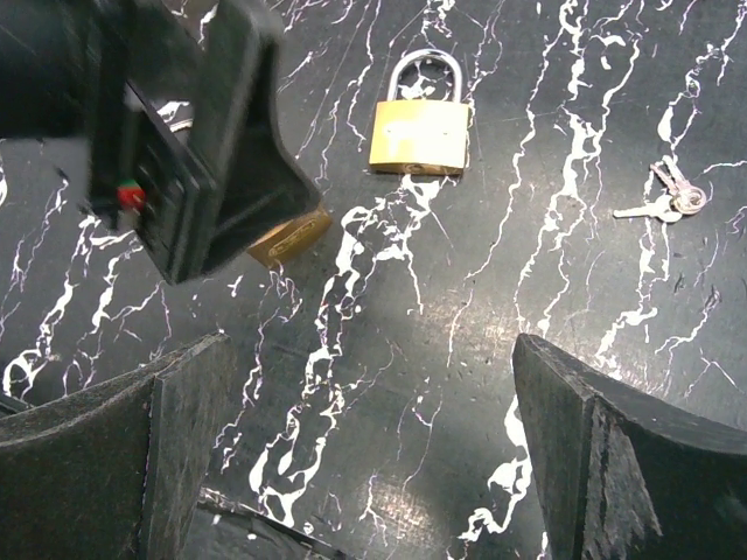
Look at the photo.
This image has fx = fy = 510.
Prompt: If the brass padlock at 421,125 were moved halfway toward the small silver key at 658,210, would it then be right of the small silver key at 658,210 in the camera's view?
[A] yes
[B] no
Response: [B]

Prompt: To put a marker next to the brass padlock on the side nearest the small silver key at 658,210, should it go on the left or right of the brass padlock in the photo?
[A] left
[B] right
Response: [B]

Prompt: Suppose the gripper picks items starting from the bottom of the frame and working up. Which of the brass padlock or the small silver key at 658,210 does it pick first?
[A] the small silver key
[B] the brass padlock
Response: [A]

